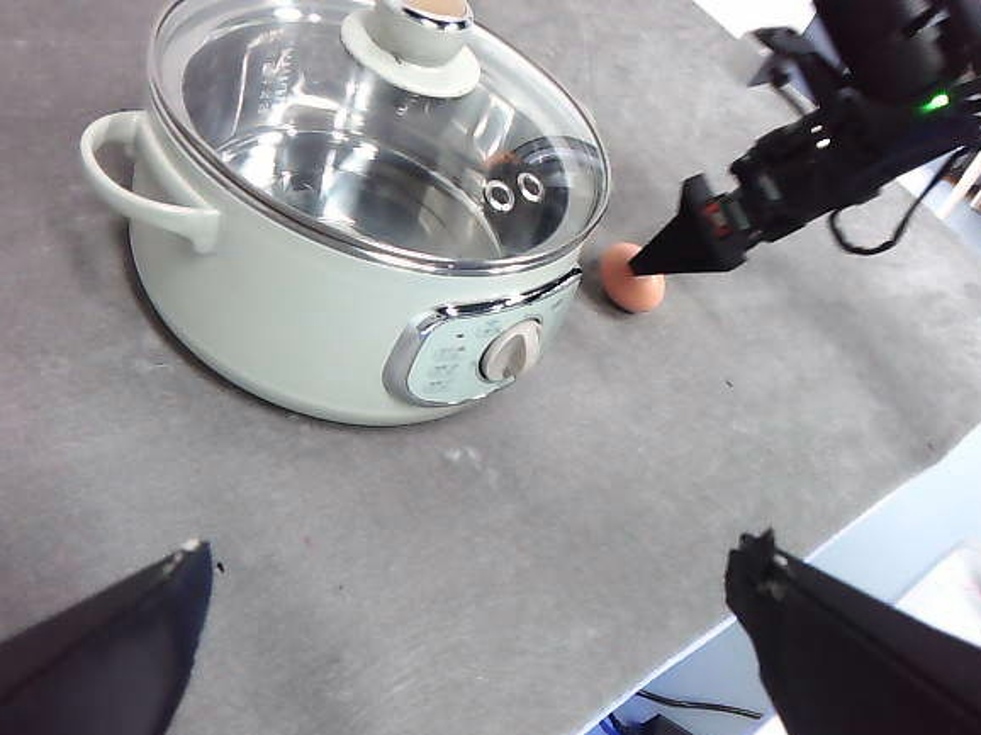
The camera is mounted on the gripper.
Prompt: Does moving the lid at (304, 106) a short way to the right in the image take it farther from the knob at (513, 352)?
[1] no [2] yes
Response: 1

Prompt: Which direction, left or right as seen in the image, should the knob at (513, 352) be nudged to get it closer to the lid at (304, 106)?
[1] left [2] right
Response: 1

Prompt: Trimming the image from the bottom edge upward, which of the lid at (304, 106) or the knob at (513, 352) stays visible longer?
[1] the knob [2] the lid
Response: 2

